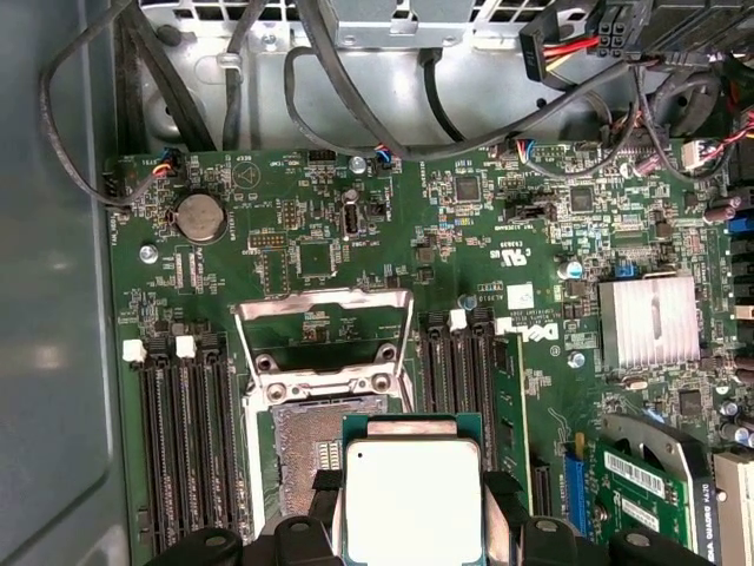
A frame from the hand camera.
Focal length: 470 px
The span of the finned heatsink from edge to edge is 1.9 inches.
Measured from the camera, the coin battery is 7.9 inches away.
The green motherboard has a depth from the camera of 8.4 inches.
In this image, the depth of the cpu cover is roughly 8.3 inches.
